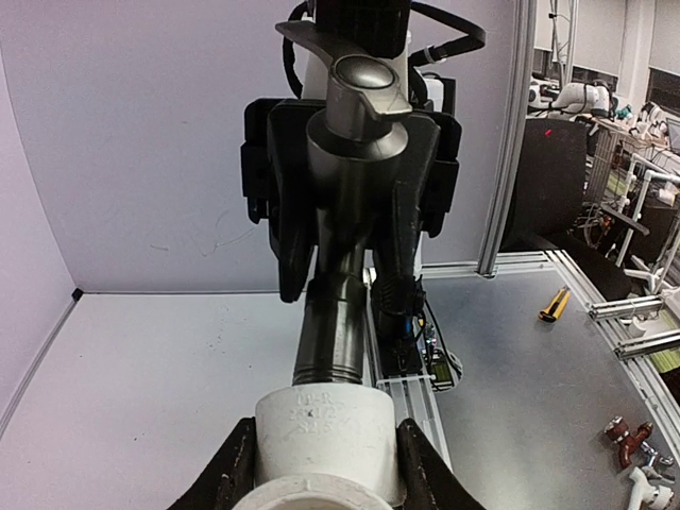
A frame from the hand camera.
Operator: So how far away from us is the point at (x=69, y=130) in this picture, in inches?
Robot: 23.5 inches
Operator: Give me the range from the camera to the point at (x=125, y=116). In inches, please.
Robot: 23.5 inches
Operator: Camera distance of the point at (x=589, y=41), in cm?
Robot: 332.3 centimetres
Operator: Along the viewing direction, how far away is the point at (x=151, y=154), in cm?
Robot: 64.1 centimetres
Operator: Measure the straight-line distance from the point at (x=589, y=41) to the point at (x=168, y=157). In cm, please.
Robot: 518.4 centimetres
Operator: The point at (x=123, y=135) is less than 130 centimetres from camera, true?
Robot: yes
